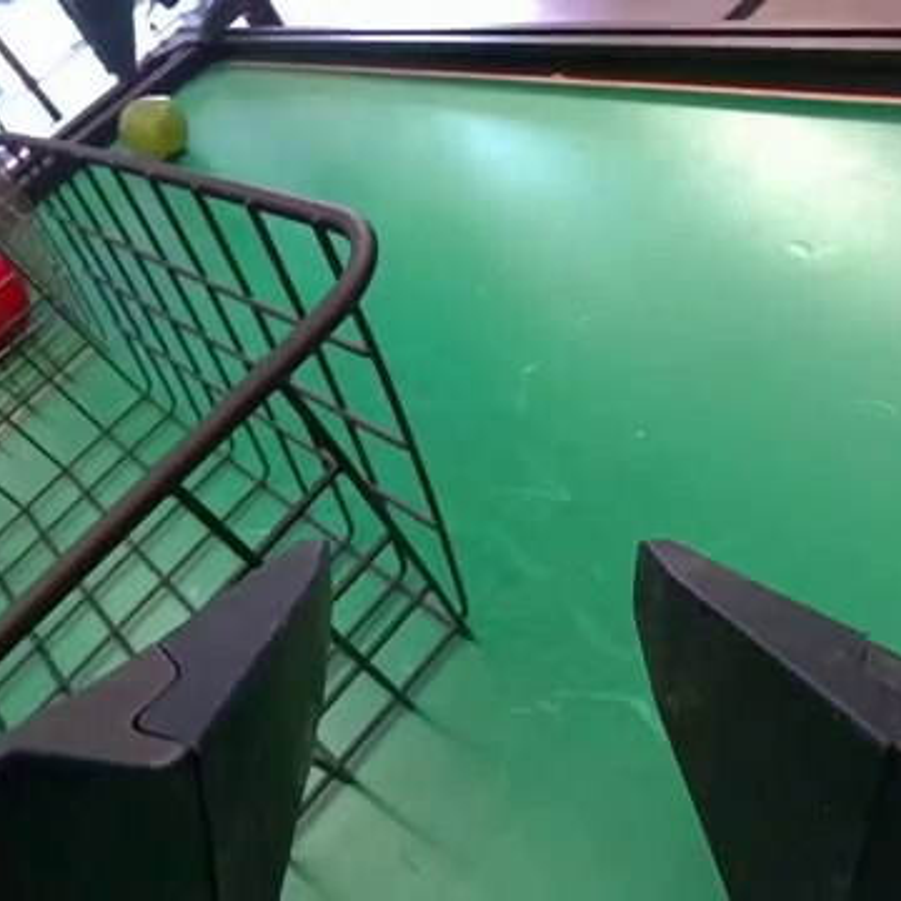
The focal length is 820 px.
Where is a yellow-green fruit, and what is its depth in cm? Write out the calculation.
Pixel: (148, 121)
Edges: (118, 127), (186, 127)
Span in the image = 186 - 118 = 68 px
Real span ~ 4.8 cm
Distance = focal length * real span / span in the image = 820 * 4.8 / 68 = 57.9 cm
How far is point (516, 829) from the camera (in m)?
0.195
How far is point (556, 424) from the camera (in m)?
0.275
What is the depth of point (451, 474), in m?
0.280
